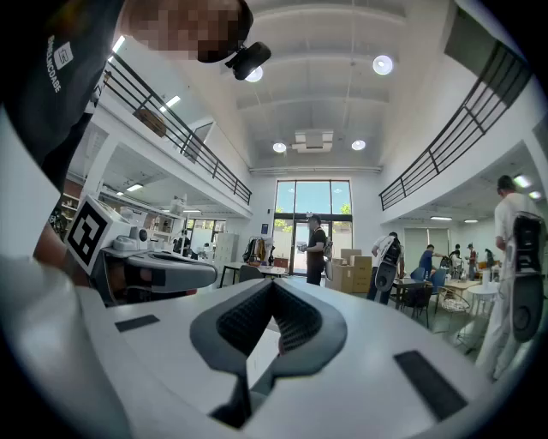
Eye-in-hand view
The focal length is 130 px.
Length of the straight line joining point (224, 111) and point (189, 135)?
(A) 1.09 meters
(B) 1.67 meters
B
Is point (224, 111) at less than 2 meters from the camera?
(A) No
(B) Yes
A
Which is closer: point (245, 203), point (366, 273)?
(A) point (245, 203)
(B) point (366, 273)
B
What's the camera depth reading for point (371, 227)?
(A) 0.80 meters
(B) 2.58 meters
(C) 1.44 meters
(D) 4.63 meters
D
